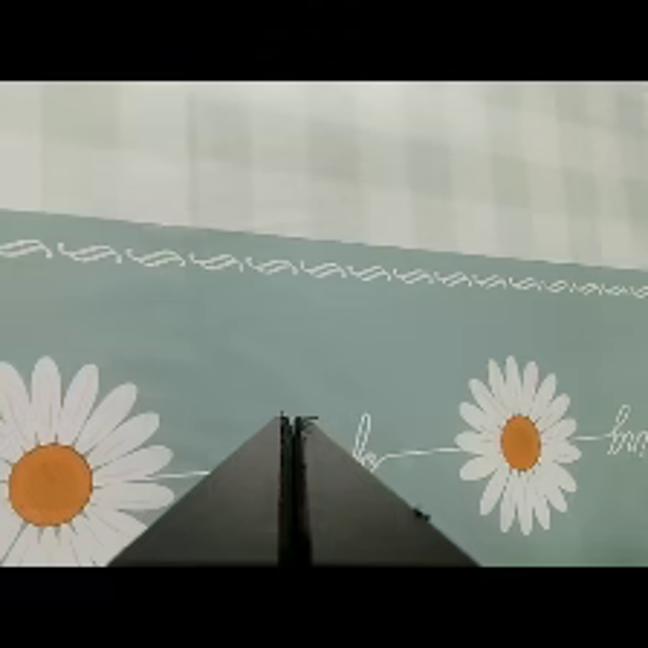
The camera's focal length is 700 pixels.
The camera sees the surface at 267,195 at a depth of 16.2 inches.
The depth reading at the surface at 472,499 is 17.9 inches.
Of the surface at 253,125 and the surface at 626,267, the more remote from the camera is the surface at 626,267.
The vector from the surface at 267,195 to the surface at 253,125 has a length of 1.7 inches.
